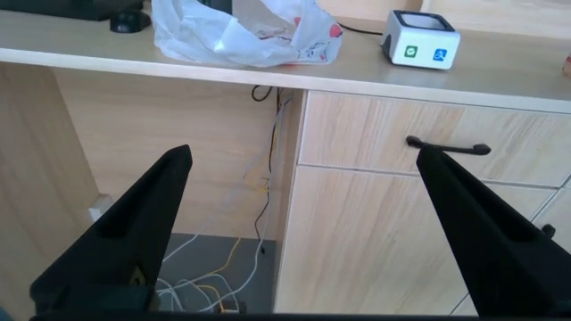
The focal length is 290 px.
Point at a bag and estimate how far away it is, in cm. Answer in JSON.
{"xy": [278, 31], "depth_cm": 54.8}
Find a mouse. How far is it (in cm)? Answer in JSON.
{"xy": [129, 20], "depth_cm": 48.0}
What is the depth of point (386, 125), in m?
0.437
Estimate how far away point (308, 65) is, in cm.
42.0
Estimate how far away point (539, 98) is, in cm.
41.0
